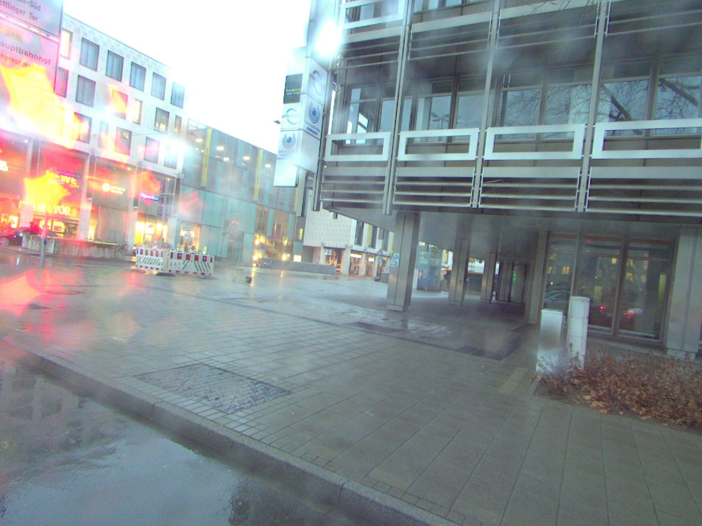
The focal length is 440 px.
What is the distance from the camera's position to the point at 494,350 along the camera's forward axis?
916cm

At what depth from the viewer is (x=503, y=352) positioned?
8875 mm

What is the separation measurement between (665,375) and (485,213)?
759 centimetres

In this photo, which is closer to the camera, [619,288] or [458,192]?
[458,192]

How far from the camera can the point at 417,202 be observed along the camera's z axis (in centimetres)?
1269

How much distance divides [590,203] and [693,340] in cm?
392

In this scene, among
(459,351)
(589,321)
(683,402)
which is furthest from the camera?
(459,351)

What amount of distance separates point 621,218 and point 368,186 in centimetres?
713

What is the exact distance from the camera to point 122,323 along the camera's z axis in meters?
7.34

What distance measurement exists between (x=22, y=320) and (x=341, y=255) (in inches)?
2875

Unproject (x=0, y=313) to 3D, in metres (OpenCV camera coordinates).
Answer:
(-5.93, 0.82, 7.39)

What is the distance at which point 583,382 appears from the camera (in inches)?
270

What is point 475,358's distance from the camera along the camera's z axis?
805 cm

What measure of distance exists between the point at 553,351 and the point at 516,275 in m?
28.5

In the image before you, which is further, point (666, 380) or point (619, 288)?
point (619, 288)

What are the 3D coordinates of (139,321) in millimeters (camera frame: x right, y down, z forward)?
(-3750, 1002, 7795)

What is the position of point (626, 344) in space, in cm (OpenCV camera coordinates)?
(750, 213, 1208)

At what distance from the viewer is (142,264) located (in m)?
19.8

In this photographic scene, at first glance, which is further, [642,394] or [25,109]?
[25,109]

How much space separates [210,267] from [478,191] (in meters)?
13.3

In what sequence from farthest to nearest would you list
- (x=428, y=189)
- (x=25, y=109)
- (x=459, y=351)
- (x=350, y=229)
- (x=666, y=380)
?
(x=350, y=229) → (x=428, y=189) → (x=25, y=109) → (x=459, y=351) → (x=666, y=380)

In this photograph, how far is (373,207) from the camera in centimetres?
1431

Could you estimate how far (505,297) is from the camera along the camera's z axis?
3405 centimetres
